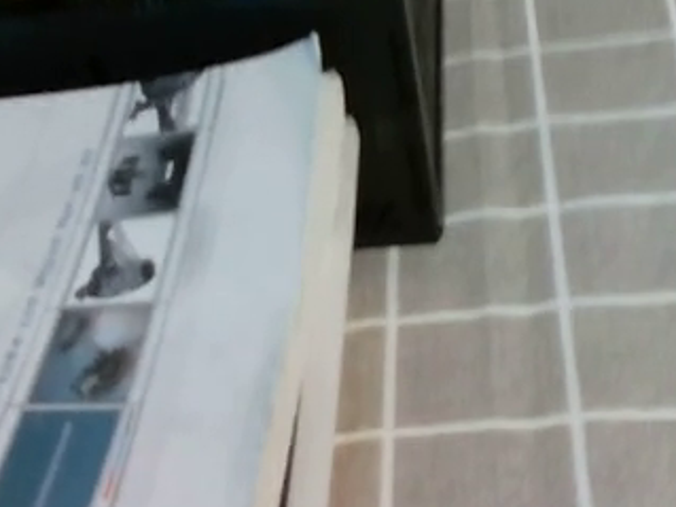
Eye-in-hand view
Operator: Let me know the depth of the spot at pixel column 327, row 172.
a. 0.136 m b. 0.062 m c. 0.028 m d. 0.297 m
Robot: d
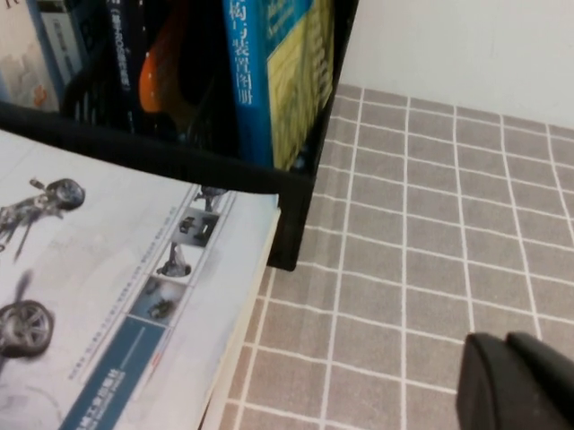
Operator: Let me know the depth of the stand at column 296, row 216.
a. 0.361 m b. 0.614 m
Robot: a
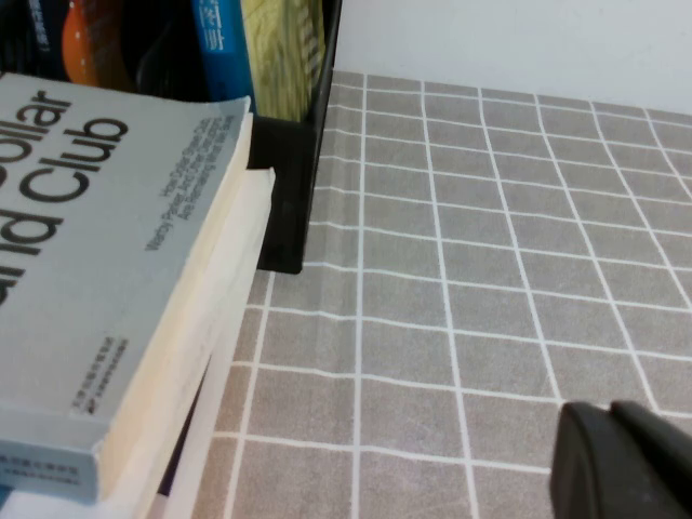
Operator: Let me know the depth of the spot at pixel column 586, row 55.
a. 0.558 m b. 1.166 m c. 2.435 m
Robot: a
